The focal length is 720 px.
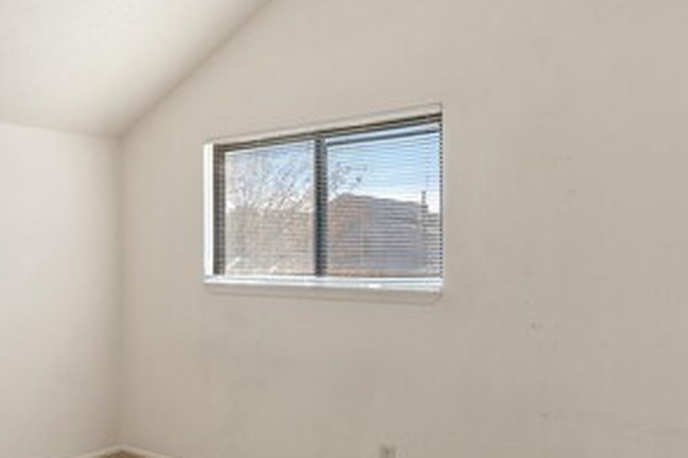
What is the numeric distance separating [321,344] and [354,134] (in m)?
0.99

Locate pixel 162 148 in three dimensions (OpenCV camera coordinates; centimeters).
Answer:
(-103, -45, 395)

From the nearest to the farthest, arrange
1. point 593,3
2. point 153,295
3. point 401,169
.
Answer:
point 593,3 < point 401,169 < point 153,295

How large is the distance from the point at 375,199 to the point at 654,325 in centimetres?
124

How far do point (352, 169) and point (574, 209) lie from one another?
104 cm

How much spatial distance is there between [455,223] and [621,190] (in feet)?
1.98

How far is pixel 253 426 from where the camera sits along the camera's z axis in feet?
11.7

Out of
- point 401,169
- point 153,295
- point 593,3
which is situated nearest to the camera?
point 593,3

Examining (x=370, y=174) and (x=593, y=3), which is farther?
(x=370, y=174)

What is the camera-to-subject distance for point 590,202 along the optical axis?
9.03ft

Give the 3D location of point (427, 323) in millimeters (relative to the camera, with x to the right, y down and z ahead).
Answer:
(324, 395, 3069)

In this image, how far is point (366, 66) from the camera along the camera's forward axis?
325 centimetres

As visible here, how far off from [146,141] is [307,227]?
3.80 ft

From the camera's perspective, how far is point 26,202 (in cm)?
361

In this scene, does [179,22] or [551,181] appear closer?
[551,181]

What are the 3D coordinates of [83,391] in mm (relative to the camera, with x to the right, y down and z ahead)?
(-1486, 927, 3884)

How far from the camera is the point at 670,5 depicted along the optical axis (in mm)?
2641

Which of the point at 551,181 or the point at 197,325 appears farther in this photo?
the point at 197,325

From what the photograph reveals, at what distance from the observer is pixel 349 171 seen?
3446 millimetres

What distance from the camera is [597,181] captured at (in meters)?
2.74

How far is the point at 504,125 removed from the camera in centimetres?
292

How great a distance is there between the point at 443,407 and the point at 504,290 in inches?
21.3

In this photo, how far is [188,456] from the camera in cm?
380
